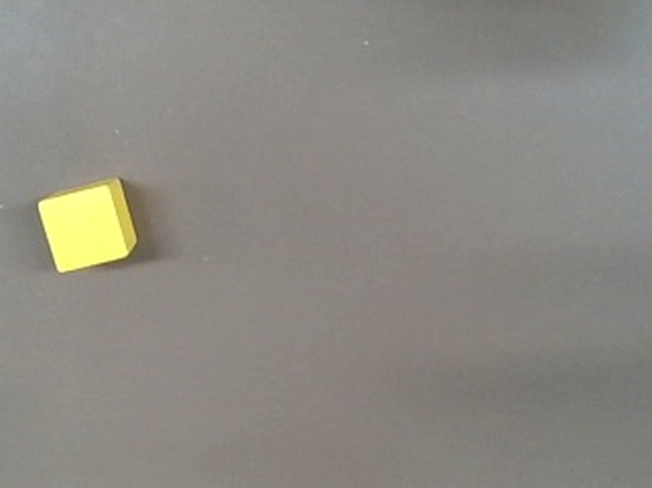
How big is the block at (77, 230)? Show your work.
Physical span ≈ 6.0 cm
Endpoints: (47, 239), (133, 214)
Span in pixels = √((133 − 47)² + (239 − 214)²) = 90 px
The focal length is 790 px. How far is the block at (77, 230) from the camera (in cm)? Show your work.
Distance from the camera = focal length × physical span ÷ span in pixels = 790 × 6.0 ÷ 90 = 52.7 cm
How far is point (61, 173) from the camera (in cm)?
55.9
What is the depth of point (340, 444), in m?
0.603
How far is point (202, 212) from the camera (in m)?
0.563
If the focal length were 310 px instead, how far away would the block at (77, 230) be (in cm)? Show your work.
Distance from the camera = focal length × physical span ÷ span in pixels = 310 × 6.0 ÷ 90 = 20.7 cm
